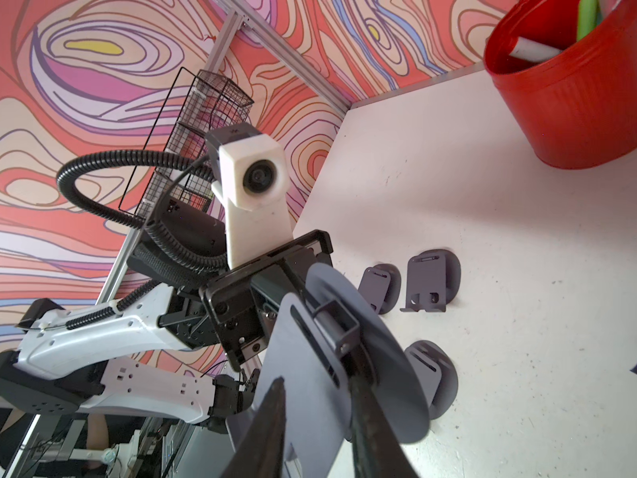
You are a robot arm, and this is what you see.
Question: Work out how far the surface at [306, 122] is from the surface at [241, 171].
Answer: 30 inches

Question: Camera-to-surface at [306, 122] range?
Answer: 33 inches

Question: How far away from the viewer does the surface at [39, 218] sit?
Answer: 24 inches

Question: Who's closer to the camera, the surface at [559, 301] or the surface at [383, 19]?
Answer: the surface at [559, 301]

